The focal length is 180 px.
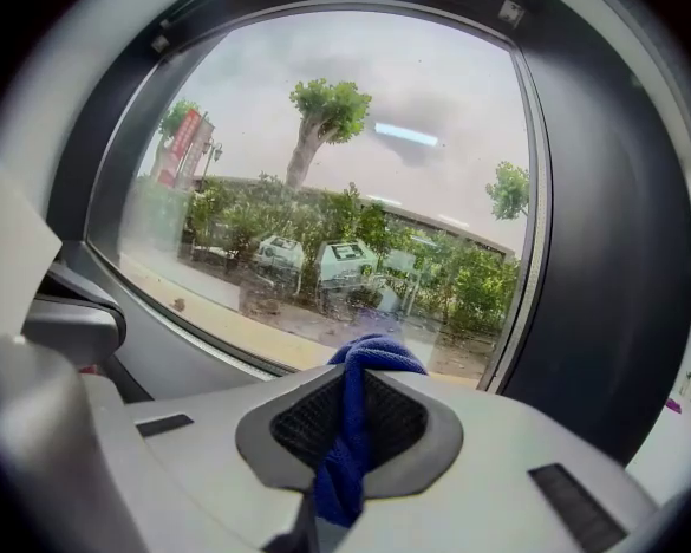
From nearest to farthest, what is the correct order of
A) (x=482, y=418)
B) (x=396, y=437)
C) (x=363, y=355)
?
(x=482, y=418) < (x=396, y=437) < (x=363, y=355)

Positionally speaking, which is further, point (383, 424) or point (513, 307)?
point (513, 307)

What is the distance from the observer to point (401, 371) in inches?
3.57

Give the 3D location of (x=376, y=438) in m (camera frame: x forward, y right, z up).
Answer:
(0.081, 0.016, -0.095)

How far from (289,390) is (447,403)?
0.221 feet

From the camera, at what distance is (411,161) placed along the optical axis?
15.6 centimetres

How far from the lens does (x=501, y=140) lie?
0.122 metres

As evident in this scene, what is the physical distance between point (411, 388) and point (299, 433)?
5.5cm

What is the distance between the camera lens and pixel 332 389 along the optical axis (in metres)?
0.085

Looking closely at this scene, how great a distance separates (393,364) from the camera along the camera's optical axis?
0.305 feet

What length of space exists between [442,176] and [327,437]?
0.235 m

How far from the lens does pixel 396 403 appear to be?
7.0 cm

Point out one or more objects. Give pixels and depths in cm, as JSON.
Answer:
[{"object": "cloth", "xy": [358, 422], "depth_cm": 8.9}]

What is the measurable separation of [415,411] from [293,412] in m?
0.049

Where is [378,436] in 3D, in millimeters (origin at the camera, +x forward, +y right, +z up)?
(79, 17, -91)

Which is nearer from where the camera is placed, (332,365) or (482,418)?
(482,418)

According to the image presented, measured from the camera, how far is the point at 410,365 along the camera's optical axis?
91 mm

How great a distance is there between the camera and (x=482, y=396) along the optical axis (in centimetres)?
5.4
